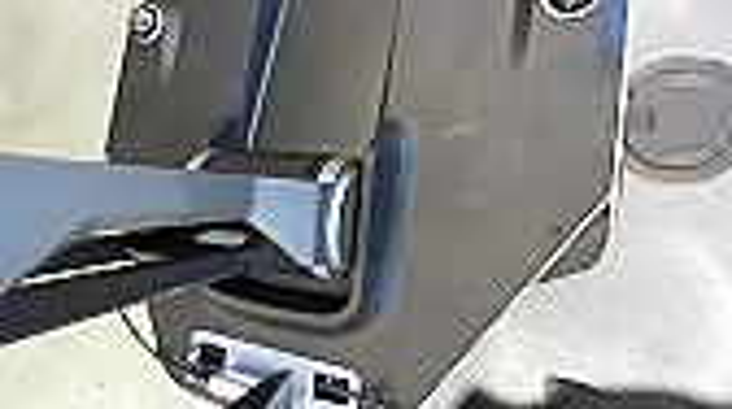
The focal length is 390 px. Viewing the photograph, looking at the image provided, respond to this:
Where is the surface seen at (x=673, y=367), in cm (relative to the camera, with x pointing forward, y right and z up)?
(58.3, 45.7, -24.3)

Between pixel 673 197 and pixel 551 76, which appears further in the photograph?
pixel 673 197

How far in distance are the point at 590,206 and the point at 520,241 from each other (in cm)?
6.8

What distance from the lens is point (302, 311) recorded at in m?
0.41

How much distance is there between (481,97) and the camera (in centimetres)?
39.4

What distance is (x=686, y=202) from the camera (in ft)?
1.88

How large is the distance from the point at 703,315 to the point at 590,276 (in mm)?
154

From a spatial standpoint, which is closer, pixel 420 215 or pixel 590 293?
pixel 420 215

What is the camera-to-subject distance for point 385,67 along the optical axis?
465 millimetres

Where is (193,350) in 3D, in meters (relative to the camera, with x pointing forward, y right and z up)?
(0.476, -0.207, -0.177)

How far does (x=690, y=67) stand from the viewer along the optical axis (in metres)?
0.57

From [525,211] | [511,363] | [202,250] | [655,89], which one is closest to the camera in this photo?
[202,250]

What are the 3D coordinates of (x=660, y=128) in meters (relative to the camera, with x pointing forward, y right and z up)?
(0.579, 0.435, 0.113)

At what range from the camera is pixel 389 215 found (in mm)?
400

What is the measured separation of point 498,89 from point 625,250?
38.3 centimetres

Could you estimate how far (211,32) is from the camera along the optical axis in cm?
52.2

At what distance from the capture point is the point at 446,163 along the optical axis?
396 mm

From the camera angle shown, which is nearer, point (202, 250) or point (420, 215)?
point (202, 250)

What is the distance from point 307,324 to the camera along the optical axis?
1.320 feet

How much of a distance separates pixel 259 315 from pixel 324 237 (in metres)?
0.17

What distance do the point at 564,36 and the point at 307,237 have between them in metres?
0.31

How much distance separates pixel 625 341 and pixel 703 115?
1.156 ft

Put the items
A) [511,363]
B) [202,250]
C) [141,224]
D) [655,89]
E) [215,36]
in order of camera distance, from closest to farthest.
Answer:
[141,224], [202,250], [215,36], [655,89], [511,363]
